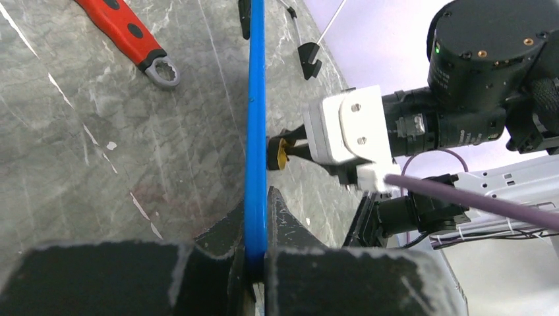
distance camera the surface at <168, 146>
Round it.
Looks like 25 centimeters.
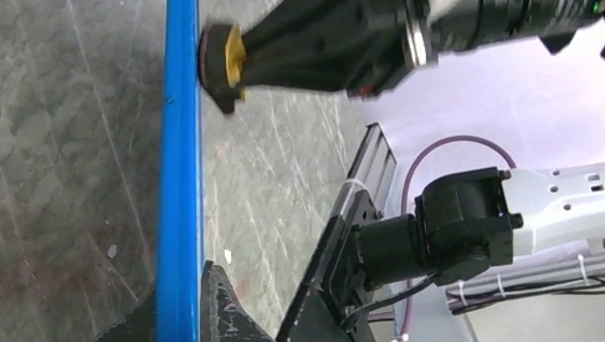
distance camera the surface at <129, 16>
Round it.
Looks like 35 centimeters.
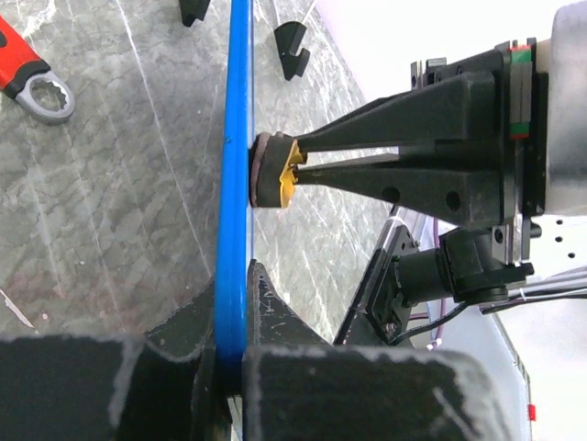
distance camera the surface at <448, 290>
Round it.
Looks like 48 centimeters.
